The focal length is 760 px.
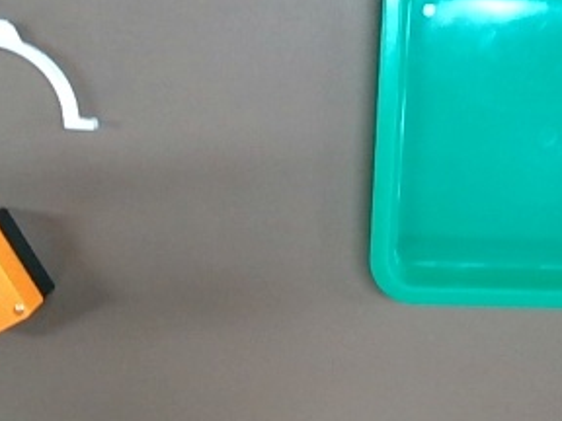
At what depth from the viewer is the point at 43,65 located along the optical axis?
0.56 metres

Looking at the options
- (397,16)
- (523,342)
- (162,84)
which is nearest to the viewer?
(397,16)

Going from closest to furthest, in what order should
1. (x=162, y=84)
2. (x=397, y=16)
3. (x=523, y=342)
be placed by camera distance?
1. (x=397, y=16)
2. (x=162, y=84)
3. (x=523, y=342)

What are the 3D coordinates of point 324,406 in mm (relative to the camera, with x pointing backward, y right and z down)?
(-629, 37, 164)

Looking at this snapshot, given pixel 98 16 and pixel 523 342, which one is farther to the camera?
pixel 523 342

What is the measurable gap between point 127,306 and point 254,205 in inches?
5.22

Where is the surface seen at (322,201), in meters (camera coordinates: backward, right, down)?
(-0.593, 0.033, -0.007)

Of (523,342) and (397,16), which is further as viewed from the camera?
(523,342)

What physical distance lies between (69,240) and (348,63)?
10.17 inches

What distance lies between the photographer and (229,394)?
24.74 inches

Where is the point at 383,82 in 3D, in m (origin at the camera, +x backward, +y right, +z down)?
(-0.548, 0.075, -0.093)

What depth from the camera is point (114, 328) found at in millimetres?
618

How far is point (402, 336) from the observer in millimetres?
615

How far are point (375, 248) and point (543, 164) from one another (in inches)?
5.83

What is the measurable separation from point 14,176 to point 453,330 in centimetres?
37.0

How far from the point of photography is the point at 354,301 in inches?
23.99

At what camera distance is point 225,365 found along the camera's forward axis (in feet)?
2.04

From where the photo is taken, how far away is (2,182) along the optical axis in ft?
1.95

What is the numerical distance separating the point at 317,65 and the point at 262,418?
0.29m

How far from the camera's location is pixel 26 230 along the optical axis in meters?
0.60

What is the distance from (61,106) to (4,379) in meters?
0.23

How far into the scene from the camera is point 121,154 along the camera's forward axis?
23.17 inches

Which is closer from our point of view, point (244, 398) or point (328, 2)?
point (328, 2)
